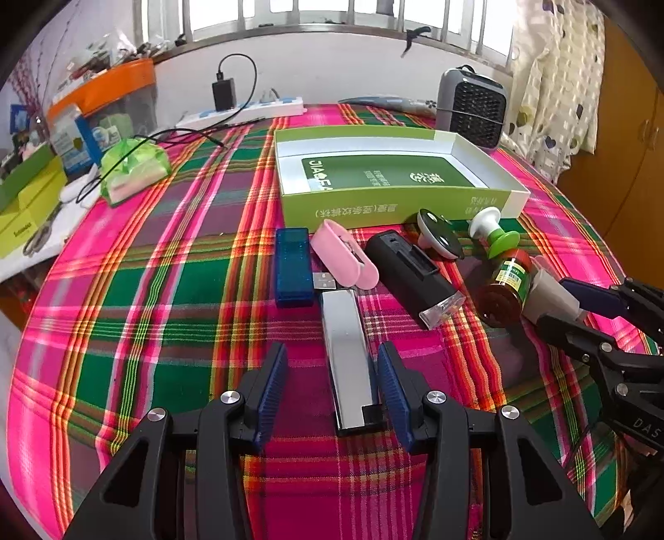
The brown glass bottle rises 3.1 cm from the table.
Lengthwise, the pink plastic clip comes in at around 4.8 cm.
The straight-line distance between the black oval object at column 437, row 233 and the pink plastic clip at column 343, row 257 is 6.9 cm.
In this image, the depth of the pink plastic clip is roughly 14.2 cm.
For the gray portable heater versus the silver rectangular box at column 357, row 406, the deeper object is the gray portable heater.
